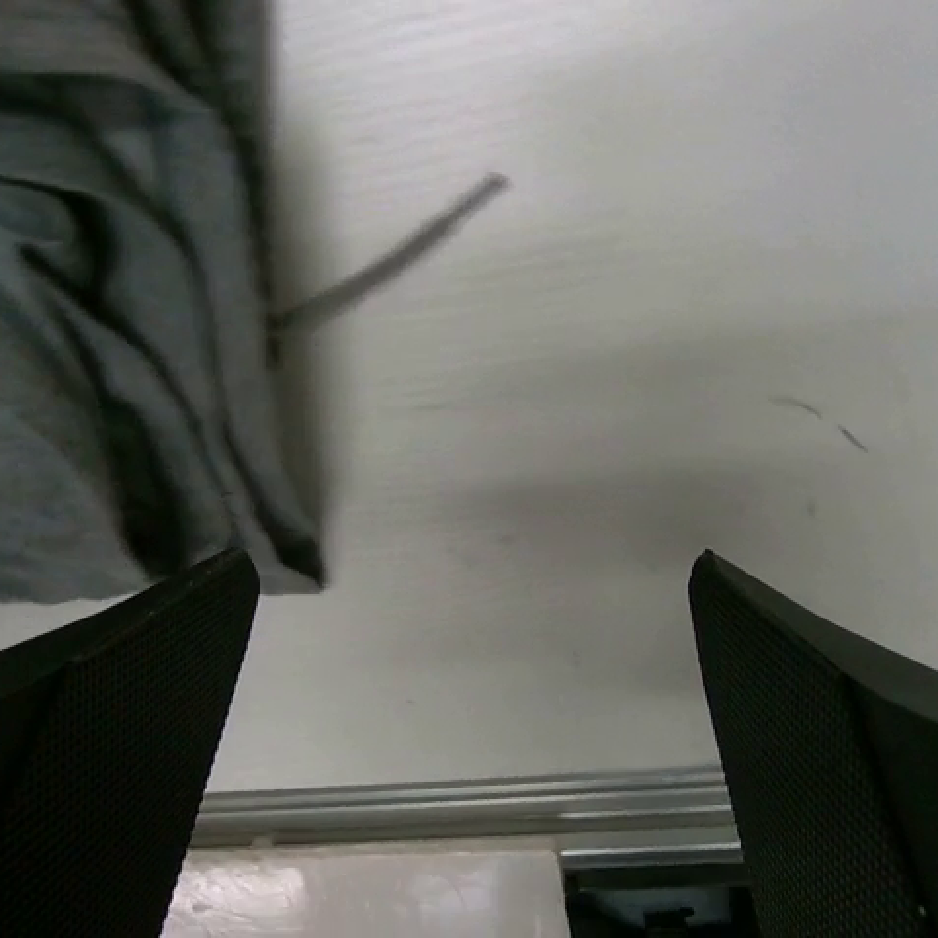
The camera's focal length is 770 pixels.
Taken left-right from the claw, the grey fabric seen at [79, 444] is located 11.1cm left.
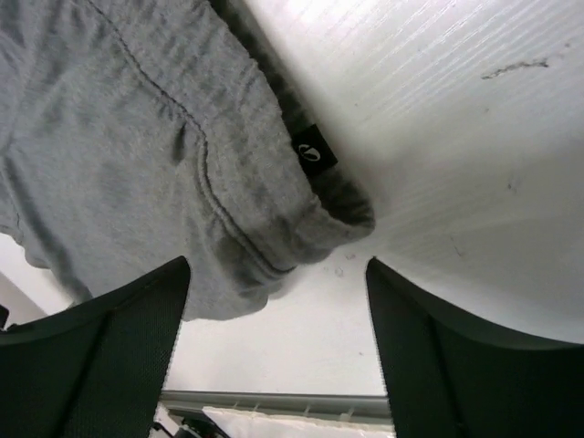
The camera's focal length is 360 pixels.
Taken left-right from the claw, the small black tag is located 1.6cm right.
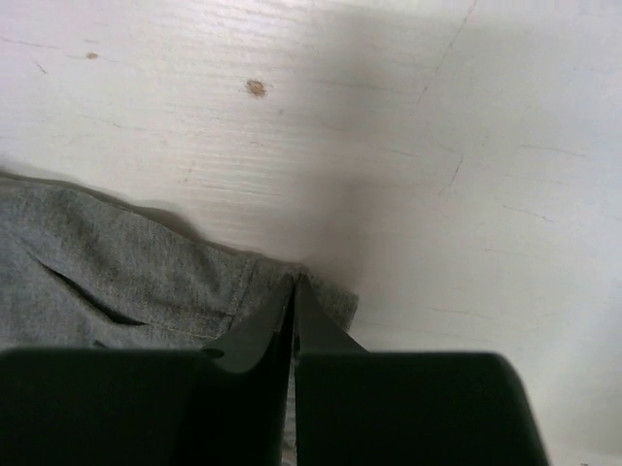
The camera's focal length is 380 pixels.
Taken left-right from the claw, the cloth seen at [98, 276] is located 8.3cm left.
